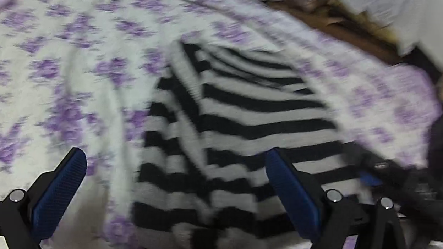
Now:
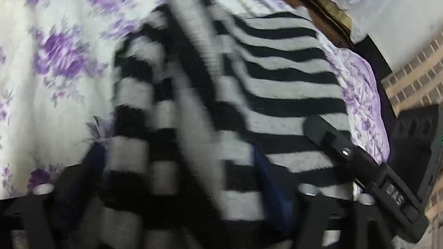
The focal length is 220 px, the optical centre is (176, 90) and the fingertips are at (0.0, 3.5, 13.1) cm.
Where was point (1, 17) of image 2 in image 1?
[97, 95]
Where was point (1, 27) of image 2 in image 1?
[98, 103]
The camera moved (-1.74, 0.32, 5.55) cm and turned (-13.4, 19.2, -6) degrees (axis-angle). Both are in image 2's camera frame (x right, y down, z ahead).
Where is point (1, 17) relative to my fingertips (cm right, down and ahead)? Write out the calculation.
Same point in image 1: (97, 95)
Lens distortion: too large to triangulate
Depth by eye ≈ 11.4 cm
Right of the camera ≈ -12.6 cm
Down from the camera ≈ -5.2 cm
From the fingertips = (right, down, depth) - fingertips = (-12.6, -5.2, 11.4) - (0.0, 3.5, 13.1) = (-12.6, -8.7, -1.7) cm
If I closed now, would that point be between the fingertips? no
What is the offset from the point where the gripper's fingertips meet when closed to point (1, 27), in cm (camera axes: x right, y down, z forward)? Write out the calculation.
Same point in image 1: (98, 103)
Lens distortion: too large to triangulate
Depth by eye ≈ 11.2 cm
Right of the camera ≈ -12.2 cm
Down from the camera ≈ -4.4 cm
From the fingertips = (right, down, depth) - fingertips = (-12.2, -4.4, 11.2) - (0.0, 3.5, 13.1) = (-12.2, -7.9, -1.9) cm
If I closed now, would that point be between the fingertips? no
